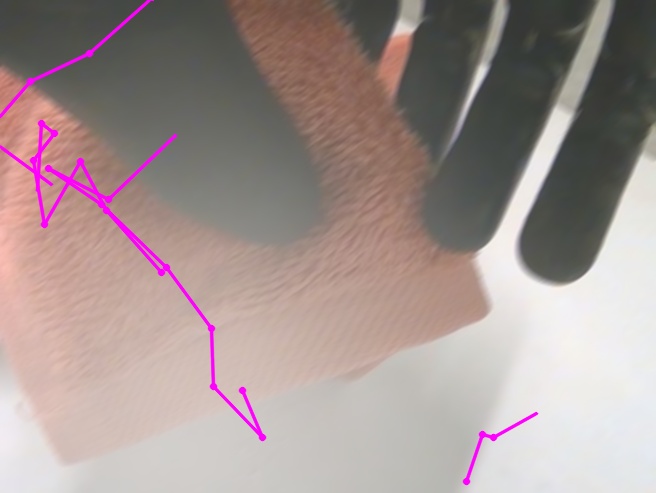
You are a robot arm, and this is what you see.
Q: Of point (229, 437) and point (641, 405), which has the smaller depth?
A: point (229, 437)
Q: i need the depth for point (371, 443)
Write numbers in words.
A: seventeen centimetres
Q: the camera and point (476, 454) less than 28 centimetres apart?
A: yes
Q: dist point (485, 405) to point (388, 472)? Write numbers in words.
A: five centimetres
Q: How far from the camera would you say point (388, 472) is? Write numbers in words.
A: seventeen centimetres
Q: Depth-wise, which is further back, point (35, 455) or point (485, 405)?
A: point (485, 405)
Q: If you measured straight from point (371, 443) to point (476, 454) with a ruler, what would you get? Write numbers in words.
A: four centimetres
